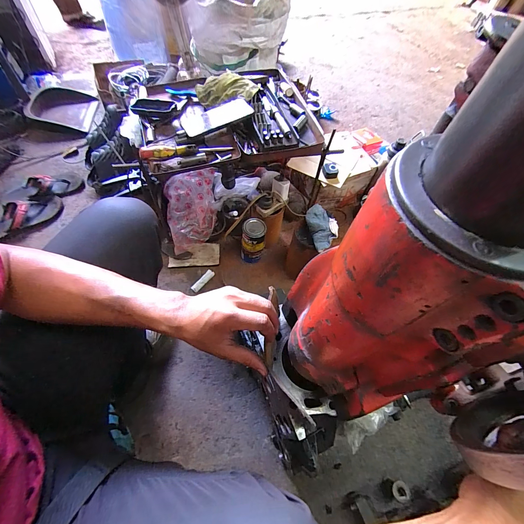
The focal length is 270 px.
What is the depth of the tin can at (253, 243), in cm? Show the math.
Endpoints: (255, 217), (251, 263)
Real span ≈ 14.3 cm
Apparent span = √((255 - 251)² + (263 - 217)²) = 46 px
Distance from the camera = focal length · real span / apparent span = 270 · 14.3 / 46 = 83.9 cm
